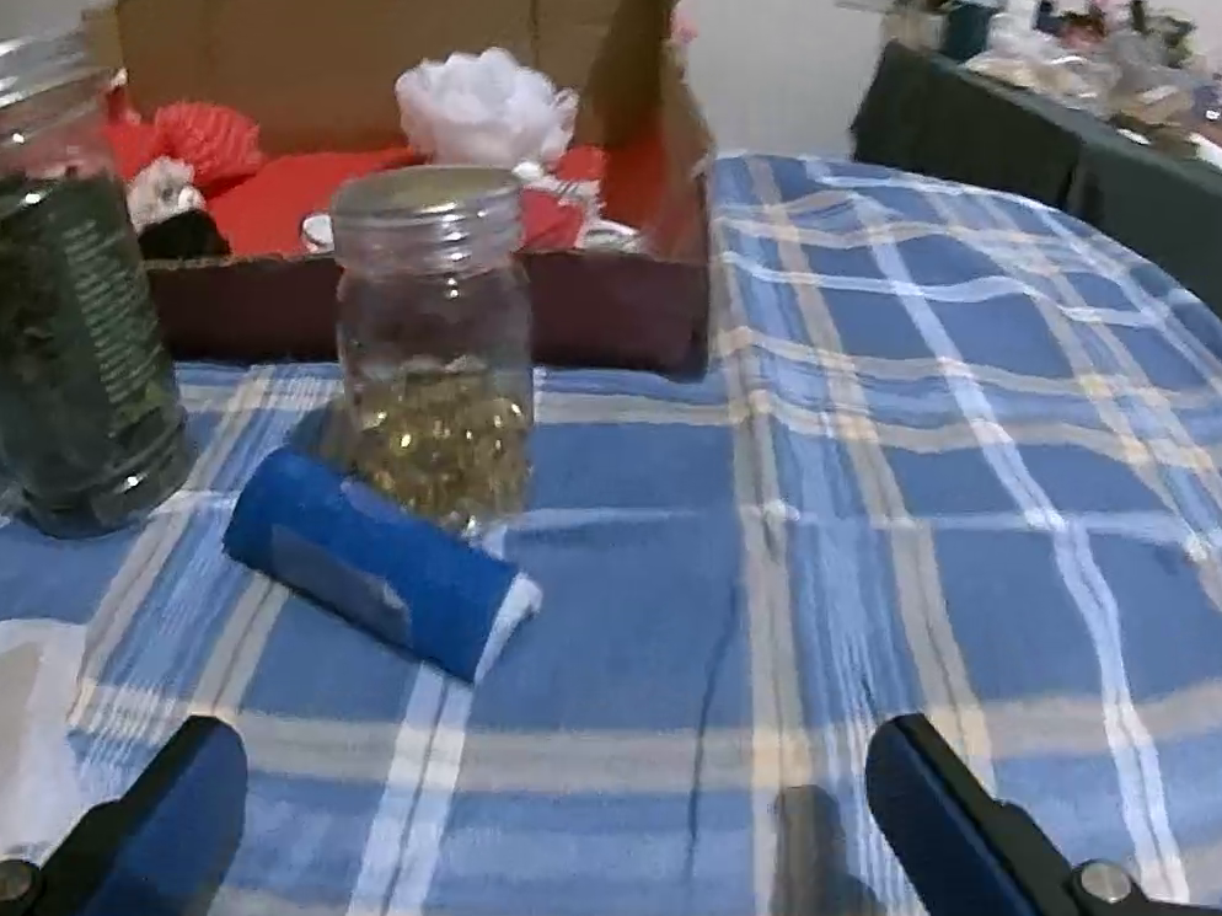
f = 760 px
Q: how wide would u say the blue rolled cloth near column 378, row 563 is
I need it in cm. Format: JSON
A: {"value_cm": 2.6}
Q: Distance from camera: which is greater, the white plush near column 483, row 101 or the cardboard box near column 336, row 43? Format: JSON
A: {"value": "cardboard box"}
